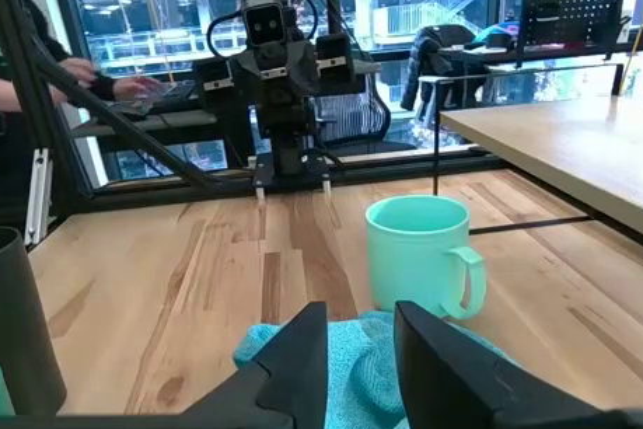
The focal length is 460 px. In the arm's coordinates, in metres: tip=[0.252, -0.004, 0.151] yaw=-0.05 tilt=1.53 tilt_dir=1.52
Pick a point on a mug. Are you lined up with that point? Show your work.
Mug: at (422, 255)
Spot straight below the gripper: below the picture
Offset right in the picture ≈ 0.061 m
Offset up in the picture ≈ 0.225 m
Picture right, in the arm's axes = (cos(yaw), sin(yaw)) = (cos(-0.05), sin(-0.05)) = (0.999, -0.050)
Picture up, in the arm's axes = (-sin(yaw), cos(yaw)) = (0.050, 0.999)
Move = offset right × picture right + offset up × picture up = 0.061 × (0.999, -0.050) + 0.225 × (0.050, 0.999) = (0.072, 0.222) m
Target = tip + move = (0.252, -0.004) + (0.072, 0.222) = (0.324, 0.218) m
Distance to move = √(0.072² + 0.222²) = 0.233 m
Lined up (within 0.02 m)? 0.233 ≥ 0.02, so no
